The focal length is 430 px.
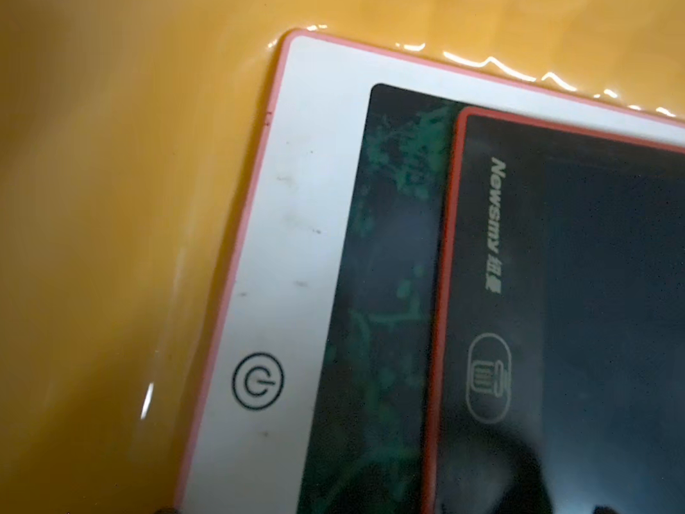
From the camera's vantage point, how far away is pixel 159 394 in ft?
0.38

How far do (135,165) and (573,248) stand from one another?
111 mm

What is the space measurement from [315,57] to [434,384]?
84mm

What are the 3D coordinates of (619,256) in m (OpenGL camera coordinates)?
(0.075, 0.000, -0.109)

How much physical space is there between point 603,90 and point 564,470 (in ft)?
0.33

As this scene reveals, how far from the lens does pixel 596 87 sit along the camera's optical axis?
0.391 feet

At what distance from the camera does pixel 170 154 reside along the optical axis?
11.0 cm

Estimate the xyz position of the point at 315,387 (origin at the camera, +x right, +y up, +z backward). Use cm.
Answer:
(-0.6, -2.9, -11.1)

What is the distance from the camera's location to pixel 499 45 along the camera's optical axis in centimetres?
11.6

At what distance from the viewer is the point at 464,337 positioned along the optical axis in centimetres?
10.7

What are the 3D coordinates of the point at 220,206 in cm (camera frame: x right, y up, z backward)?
(-3.1, 1.3, -11.6)

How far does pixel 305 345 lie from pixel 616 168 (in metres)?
0.10

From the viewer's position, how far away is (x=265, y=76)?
0.378 ft

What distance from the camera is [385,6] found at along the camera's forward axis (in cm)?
11.3

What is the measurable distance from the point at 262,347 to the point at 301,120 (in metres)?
0.05

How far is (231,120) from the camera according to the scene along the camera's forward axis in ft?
0.38

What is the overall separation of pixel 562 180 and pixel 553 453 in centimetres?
6.5

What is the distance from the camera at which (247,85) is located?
0.12m
